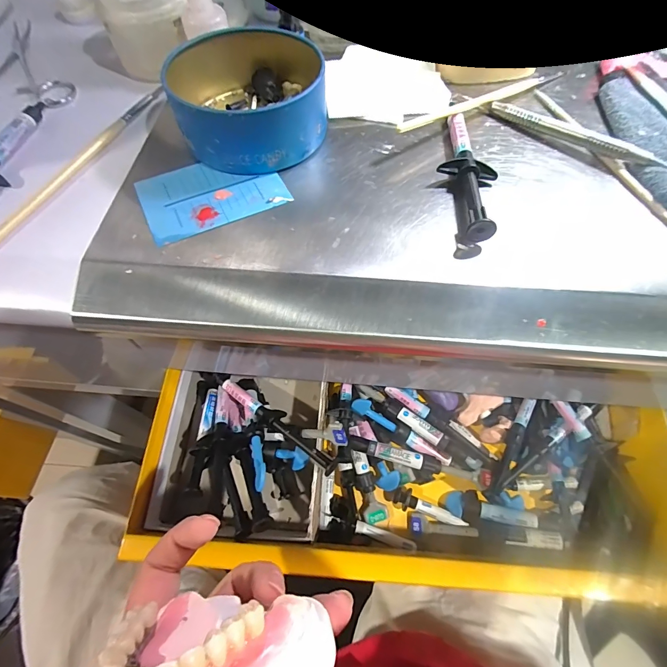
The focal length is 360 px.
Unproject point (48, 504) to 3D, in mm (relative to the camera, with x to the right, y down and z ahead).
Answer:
(-325, 195, 407)

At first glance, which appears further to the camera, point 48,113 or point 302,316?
point 48,113

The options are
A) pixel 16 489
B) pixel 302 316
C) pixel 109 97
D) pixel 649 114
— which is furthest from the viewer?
pixel 16 489

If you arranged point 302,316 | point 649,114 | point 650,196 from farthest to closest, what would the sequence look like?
point 649,114 > point 650,196 > point 302,316

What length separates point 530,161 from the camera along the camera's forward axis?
0.230m

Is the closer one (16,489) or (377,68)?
(377,68)

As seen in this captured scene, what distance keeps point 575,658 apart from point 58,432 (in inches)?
30.97

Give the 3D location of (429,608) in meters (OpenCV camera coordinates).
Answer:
(0.091, 0.260, 0.337)

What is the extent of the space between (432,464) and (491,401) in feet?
0.264

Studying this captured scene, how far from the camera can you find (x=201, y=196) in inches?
8.38

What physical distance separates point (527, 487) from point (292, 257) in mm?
278

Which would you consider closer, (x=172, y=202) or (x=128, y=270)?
(x=128, y=270)

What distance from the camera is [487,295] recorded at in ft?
0.602

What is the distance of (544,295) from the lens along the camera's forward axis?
7.12 inches

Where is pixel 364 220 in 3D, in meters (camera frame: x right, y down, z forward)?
(0.018, -0.065, 0.205)

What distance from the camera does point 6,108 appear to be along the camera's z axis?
0.266m

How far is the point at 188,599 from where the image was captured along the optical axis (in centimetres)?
15.3

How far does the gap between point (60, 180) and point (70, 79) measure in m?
0.120

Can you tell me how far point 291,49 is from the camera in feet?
0.799

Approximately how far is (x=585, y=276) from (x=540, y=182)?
0.071 meters

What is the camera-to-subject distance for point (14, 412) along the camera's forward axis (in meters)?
0.545

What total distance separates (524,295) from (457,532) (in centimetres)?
20.9

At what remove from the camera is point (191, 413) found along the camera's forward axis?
0.331 meters
